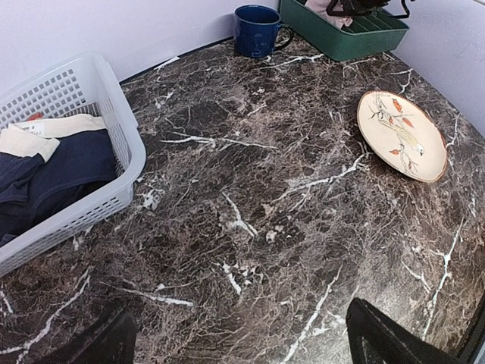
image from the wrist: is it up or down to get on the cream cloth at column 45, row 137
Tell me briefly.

Shift up, then it points at the cream cloth at column 45, row 137.

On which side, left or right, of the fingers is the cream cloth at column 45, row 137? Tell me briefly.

From what I can see, left.

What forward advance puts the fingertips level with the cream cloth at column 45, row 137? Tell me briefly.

23.4 cm in the pointing direction.

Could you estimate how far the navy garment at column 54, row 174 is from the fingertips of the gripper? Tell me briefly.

30.4 cm.

